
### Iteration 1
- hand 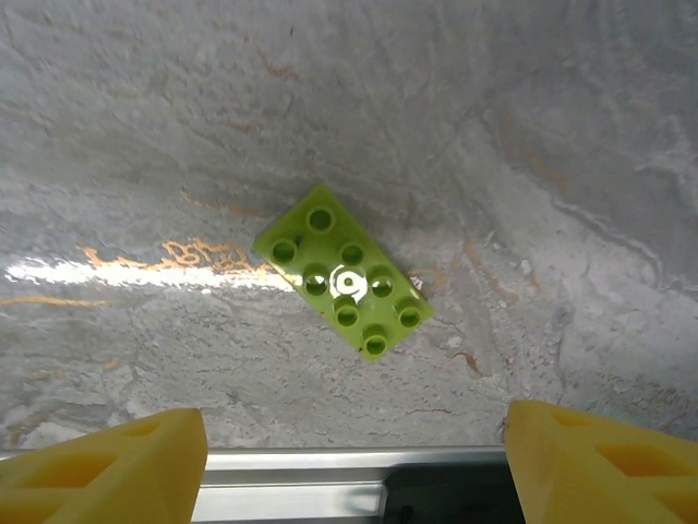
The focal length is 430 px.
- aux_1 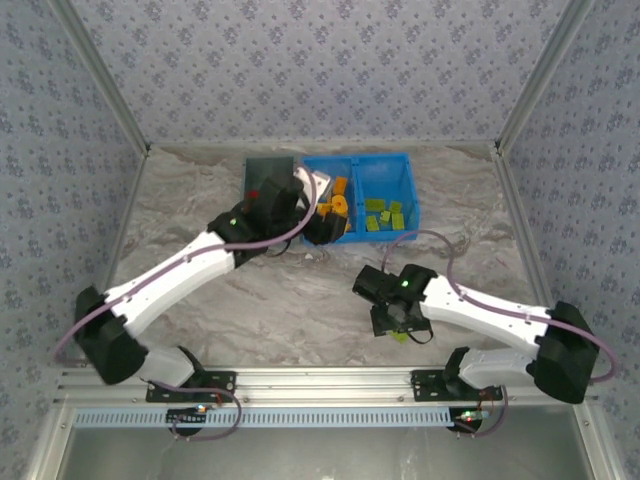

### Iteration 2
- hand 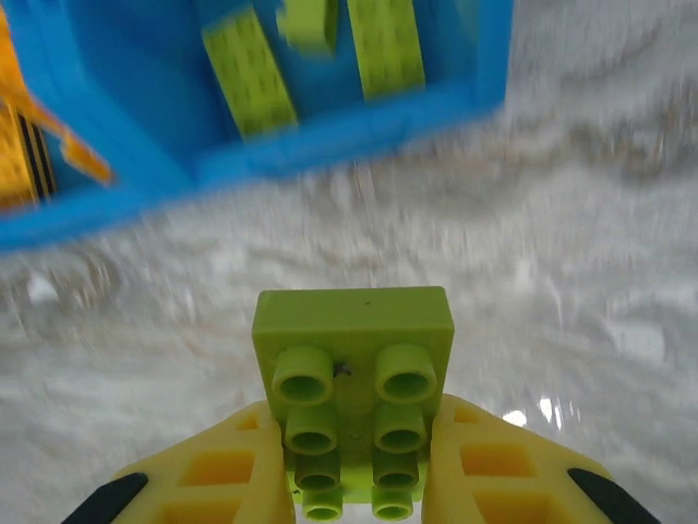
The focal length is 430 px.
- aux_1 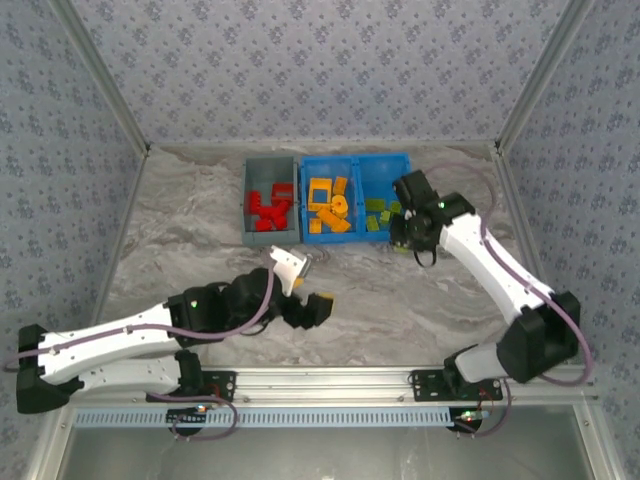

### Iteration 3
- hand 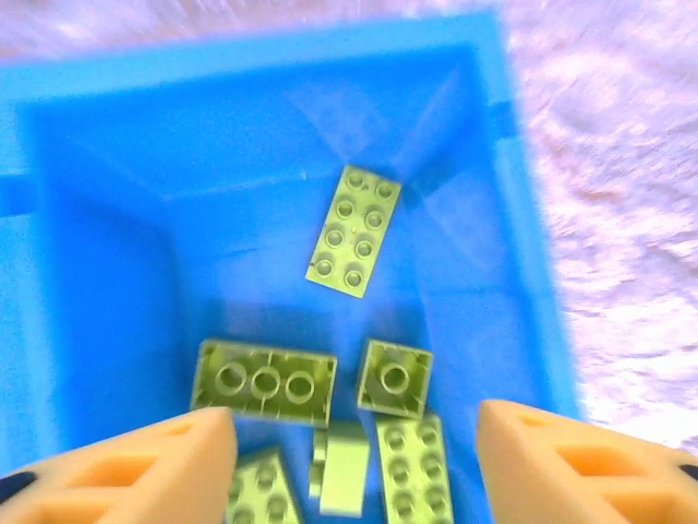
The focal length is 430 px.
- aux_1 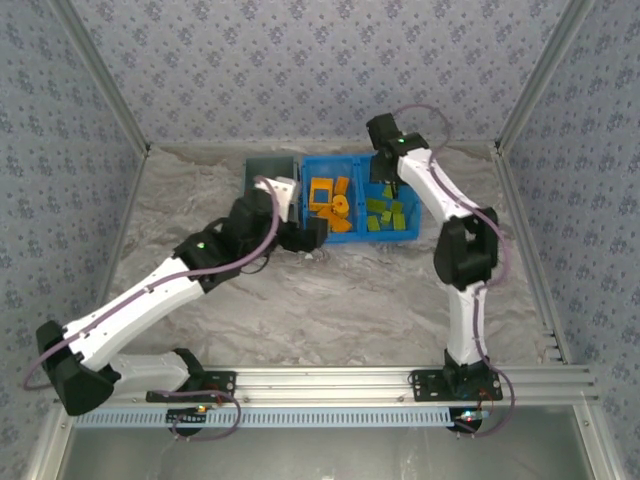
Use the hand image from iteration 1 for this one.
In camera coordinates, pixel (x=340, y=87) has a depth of 13.7 cm.
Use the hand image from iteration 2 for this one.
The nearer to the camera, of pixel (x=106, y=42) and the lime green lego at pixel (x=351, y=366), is the lime green lego at pixel (x=351, y=366).
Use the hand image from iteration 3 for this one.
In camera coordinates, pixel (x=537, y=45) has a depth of 25.1 cm.
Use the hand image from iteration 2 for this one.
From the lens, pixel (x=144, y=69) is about 17.4 cm away.
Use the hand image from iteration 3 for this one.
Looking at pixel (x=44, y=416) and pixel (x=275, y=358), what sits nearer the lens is pixel (x=44, y=416).
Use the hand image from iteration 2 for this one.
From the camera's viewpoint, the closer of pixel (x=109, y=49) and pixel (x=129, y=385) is pixel (x=109, y=49).
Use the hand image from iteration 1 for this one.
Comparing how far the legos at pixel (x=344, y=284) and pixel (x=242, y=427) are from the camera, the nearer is the legos at pixel (x=344, y=284).
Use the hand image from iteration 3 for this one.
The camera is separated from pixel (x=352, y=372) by 22.3 cm.
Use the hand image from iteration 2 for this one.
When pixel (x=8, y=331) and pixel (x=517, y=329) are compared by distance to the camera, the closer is pixel (x=517, y=329).
